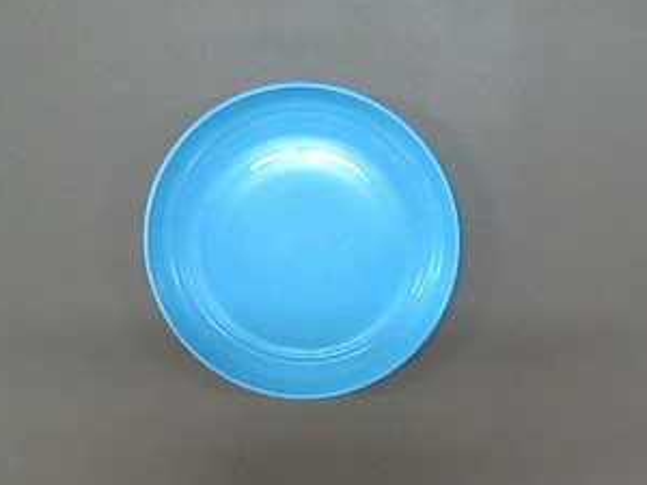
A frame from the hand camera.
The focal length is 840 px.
Question: How far does the spot at (108, 309) lie from the point of view of this shot? (in cm)
Answer: 56.1 centimeters

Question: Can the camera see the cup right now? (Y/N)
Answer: N

